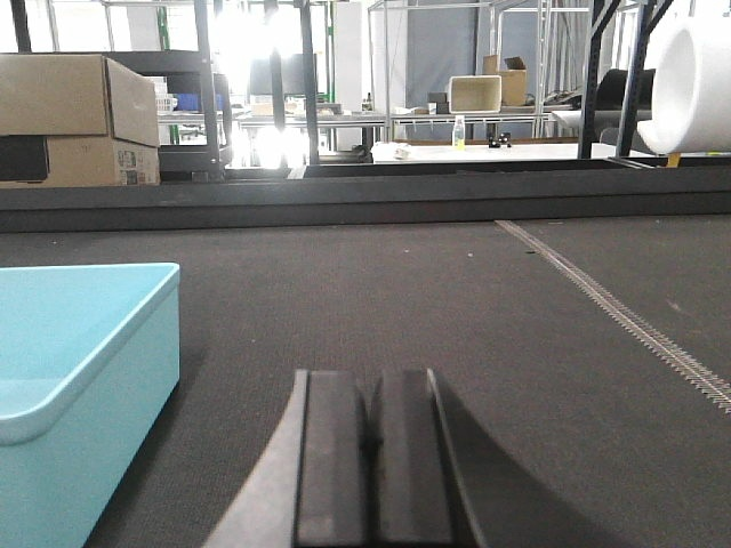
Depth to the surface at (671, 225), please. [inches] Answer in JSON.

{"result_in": 36.9}

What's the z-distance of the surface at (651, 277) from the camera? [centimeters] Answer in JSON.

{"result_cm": 69.4}

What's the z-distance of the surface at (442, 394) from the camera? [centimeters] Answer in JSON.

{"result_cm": 10.4}

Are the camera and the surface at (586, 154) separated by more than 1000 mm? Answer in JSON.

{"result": true}

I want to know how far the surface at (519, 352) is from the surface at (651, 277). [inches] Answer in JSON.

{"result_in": 11.1}

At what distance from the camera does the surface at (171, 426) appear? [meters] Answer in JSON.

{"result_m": 0.410}

